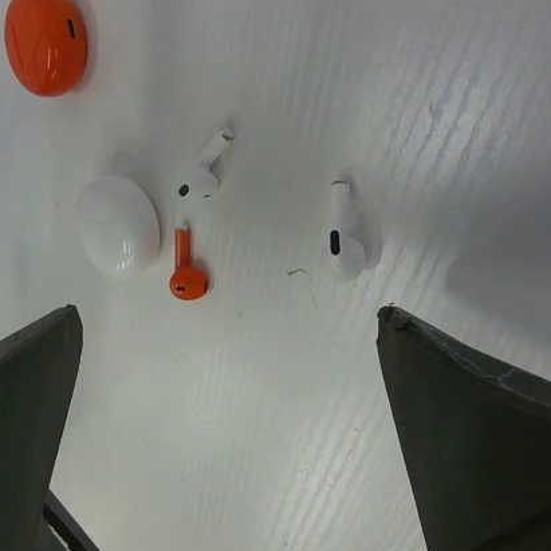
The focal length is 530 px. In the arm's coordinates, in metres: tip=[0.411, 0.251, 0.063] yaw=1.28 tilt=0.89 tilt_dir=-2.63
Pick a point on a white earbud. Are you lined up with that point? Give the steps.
White earbud: pixel (200, 185)
Going straight down, the gripper lands at: (325, 271)
Gap right in the image: about -0.050 m
Gap up in the image: about 0.026 m
Image right, in the arm's axes = (cos(yaw), sin(yaw)) = (cos(1.28), sin(1.28)) = (0.287, 0.958)
Image up, in the arm's axes = (-sin(yaw), cos(yaw)) = (-0.958, 0.287)
Move = gap right * image right + gap up * image up = -0.050 * (0.287, 0.958) + 0.026 * (-0.958, 0.287) = (-0.039, -0.040) m
New position = tip + move = (0.411, 0.251) + (-0.039, -0.040) = (0.372, 0.211) m
Length of the move = sqrt((-0.039)^2 + (-0.040)^2) = 0.056 m
Lined up (within 0.02 m)? 0.056 >= 0.02, so no
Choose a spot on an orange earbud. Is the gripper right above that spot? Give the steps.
Orange earbud: pixel (188, 283)
Going straight down, the gripper lands at: (325, 271)
Gap right in the image: about -0.063 m
Gap up in the image: about -0.018 m
Image right, in the arm's axes = (cos(yaw), sin(yaw)) = (cos(1.28), sin(1.28)) = (0.287, 0.958)
Image up, in the arm's axes = (-sin(yaw), cos(yaw)) = (-0.958, 0.287)
Move = gap right * image right + gap up * image up = -0.063 * (0.287, 0.958) + (-0.018) * (-0.958, 0.287) = (-0.001, -0.066) m
New position = tip + move = (0.411, 0.251) + (-0.001, -0.066) = (0.410, 0.185) m
Length of the move = sqrt((-0.001)^2 + (-0.066)^2) = 0.066 m
Lined up (within 0.02 m)? 0.066 >= 0.02, so no
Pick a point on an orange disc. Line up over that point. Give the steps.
Orange disc: pixel (44, 28)
Going straight down, the gripper lands at: (325, 271)
Gap right in the image: about -0.138 m
Gap up in the image: about 0.087 m
Image right, in the arm's axes = (cos(yaw), sin(yaw)) = (cos(1.28), sin(1.28)) = (0.287, 0.958)
Image up, in the arm's axes = (-sin(yaw), cos(yaw)) = (-0.958, 0.287)
Move = gap right * image right + gap up * image up = -0.138 * (0.287, 0.958) + 0.087 * (-0.958, 0.287) = (-0.123, -0.107) m
New position = tip + move = (0.411, 0.251) + (-0.123, -0.107) = (0.288, 0.144) m
Length of the move = sqrt((-0.123)^2 + (-0.107)^2) = 0.163 m
Lined up before moving (within 0.02 m)? 0.163 >= 0.02, so no
